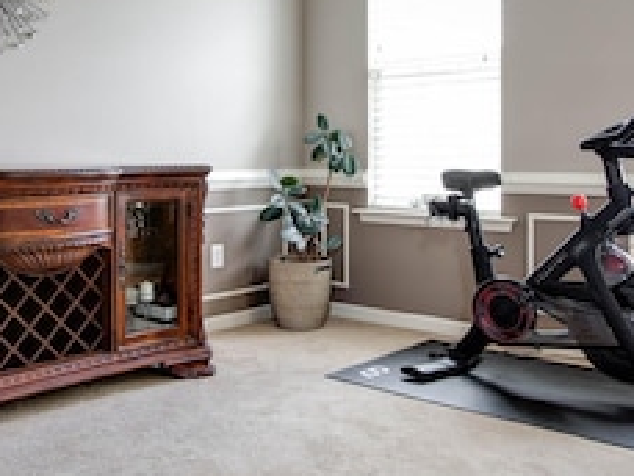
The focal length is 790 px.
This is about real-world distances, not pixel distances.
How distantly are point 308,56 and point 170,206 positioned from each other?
65.5 inches

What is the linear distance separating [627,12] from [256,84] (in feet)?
6.51

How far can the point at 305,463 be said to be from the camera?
260 centimetres

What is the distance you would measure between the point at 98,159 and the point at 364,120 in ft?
5.05

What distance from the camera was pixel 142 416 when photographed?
304 cm

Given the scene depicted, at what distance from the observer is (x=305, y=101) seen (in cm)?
474

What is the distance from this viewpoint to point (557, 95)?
3755 millimetres

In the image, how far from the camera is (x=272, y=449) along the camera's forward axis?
2715mm

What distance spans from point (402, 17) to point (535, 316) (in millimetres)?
1865

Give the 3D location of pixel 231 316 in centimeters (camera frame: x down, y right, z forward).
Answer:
(42, -48, 443)

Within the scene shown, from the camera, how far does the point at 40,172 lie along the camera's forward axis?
115 inches

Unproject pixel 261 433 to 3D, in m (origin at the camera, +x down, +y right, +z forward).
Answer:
(0.68, -0.20, 2.86)

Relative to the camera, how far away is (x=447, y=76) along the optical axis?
4.15 meters

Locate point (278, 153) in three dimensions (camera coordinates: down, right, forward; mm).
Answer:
(-512, -232, 4621)

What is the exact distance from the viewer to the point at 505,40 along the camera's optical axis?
389cm

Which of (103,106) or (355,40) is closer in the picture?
(103,106)

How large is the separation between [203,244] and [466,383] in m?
1.40

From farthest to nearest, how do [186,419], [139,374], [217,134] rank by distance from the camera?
[217,134]
[139,374]
[186,419]

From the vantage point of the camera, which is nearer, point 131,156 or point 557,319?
point 557,319

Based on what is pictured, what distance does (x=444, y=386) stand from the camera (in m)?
3.42

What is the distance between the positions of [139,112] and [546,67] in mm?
2002

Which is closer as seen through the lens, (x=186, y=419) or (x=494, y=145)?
(x=186, y=419)

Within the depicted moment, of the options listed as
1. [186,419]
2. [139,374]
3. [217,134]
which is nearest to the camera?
[186,419]
